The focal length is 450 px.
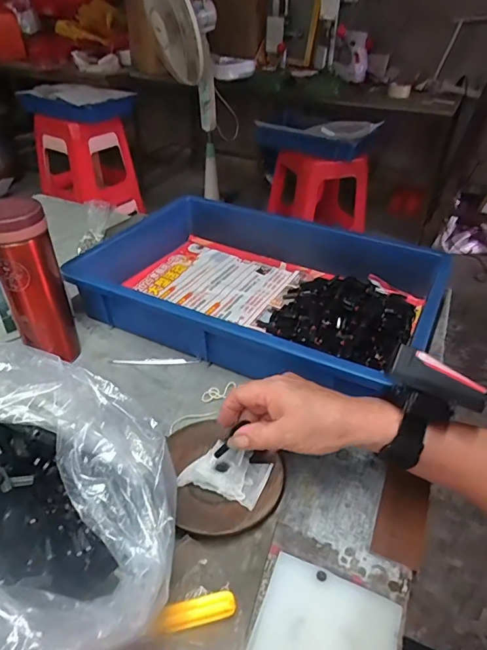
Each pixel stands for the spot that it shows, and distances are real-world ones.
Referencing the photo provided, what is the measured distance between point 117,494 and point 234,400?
0.120 m

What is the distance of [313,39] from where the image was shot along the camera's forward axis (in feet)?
7.989

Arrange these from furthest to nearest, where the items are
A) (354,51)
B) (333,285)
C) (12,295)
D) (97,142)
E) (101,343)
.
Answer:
1. (354,51)
2. (97,142)
3. (333,285)
4. (101,343)
5. (12,295)

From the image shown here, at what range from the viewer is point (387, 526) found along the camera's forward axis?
0.374 metres

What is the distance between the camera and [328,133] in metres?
1.831

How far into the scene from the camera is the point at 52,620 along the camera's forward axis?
0.217 metres

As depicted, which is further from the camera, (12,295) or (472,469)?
(12,295)

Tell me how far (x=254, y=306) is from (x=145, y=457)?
332 mm

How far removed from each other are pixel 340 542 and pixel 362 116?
1907mm

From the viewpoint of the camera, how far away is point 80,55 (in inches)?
91.93

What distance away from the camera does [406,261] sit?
639mm

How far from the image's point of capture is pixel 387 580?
34.1 cm

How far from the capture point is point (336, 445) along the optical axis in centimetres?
34.4

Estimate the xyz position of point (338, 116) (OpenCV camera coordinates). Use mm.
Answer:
(422, -927, 2003)

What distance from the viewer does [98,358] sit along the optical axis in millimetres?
546

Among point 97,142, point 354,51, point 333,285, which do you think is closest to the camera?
point 333,285

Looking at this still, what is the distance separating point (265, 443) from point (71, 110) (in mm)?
1971

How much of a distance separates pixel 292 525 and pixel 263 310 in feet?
1.000

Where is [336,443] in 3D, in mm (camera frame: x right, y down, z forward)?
(71, 90, 343)

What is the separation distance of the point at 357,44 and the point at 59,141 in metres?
1.653

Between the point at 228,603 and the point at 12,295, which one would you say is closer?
the point at 228,603

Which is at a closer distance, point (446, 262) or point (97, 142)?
point (446, 262)

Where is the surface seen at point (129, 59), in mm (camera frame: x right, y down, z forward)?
(-630, -1468, 2490)
